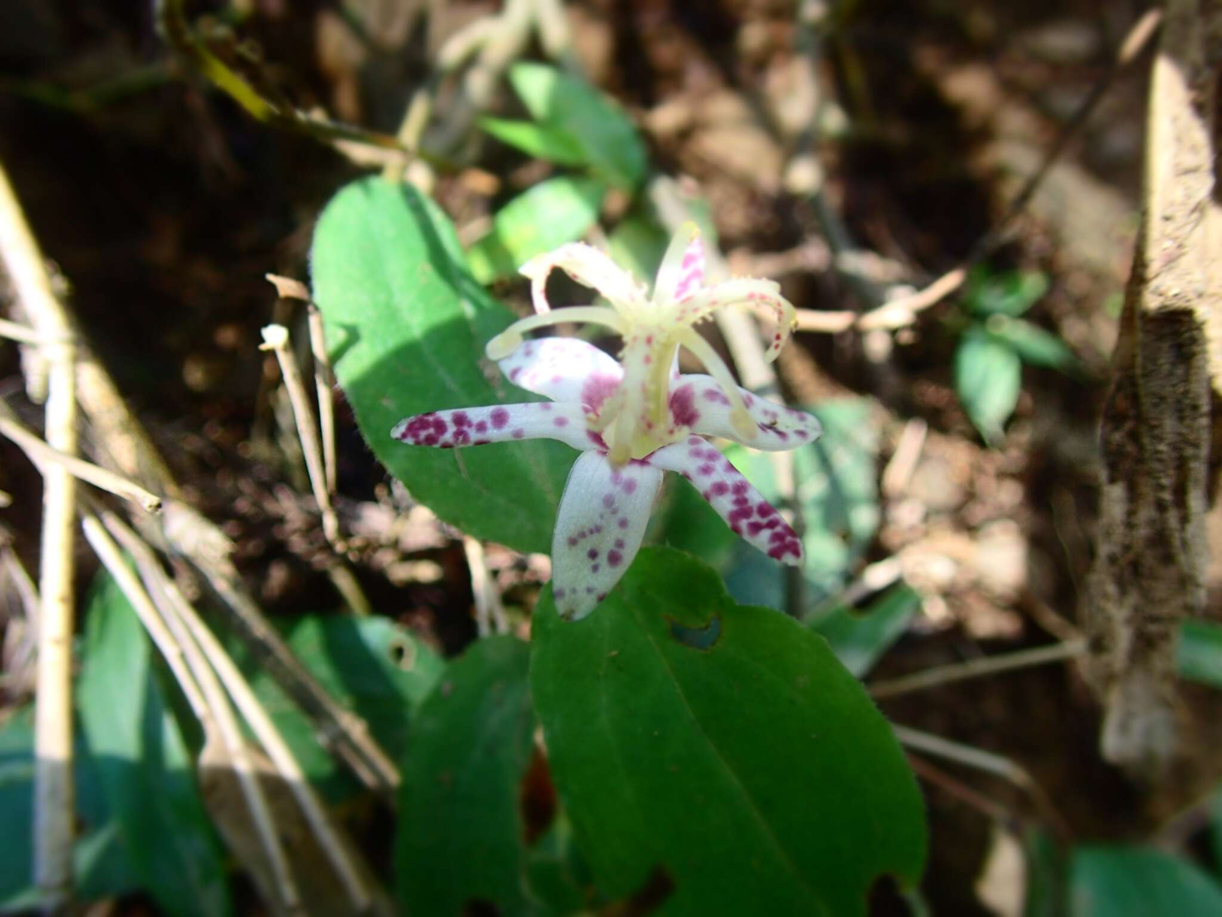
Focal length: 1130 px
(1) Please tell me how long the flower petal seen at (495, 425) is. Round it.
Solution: about 0.02 m
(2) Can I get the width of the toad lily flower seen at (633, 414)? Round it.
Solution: about 0.04 m
